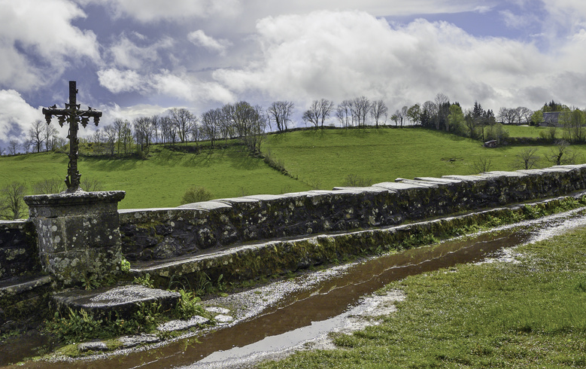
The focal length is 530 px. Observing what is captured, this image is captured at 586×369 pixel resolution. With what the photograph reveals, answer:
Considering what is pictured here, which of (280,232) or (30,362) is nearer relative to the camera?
(30,362)

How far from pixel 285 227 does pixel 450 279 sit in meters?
2.59

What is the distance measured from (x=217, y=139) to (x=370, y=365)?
1345 inches

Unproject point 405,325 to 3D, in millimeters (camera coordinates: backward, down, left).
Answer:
(-5431, 1330, -1053)

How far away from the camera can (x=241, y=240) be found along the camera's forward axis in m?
8.13

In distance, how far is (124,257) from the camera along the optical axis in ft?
22.6

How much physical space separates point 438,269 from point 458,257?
0.85 meters

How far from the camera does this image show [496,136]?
38414mm

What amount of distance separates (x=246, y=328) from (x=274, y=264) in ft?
7.37

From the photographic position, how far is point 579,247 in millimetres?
8682

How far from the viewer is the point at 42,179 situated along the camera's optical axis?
28918mm

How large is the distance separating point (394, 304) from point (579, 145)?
28.7 meters

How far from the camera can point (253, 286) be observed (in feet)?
24.3

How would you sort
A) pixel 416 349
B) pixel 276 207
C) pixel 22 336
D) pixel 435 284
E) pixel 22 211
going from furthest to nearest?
1. pixel 22 211
2. pixel 276 207
3. pixel 435 284
4. pixel 22 336
5. pixel 416 349

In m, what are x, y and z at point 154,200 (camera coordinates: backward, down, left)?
(-32.47, 0.96, 8.62)

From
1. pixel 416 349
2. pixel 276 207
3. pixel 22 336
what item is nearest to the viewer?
pixel 416 349

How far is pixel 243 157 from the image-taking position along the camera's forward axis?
39.4 meters

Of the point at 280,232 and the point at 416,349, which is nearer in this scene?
the point at 416,349

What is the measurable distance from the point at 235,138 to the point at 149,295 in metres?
32.2

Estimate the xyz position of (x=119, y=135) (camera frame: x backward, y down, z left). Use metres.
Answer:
(-30.36, -2.90, 10.25)

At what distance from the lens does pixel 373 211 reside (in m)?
9.76

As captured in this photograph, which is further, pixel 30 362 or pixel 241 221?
pixel 241 221

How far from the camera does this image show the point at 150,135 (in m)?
32.4
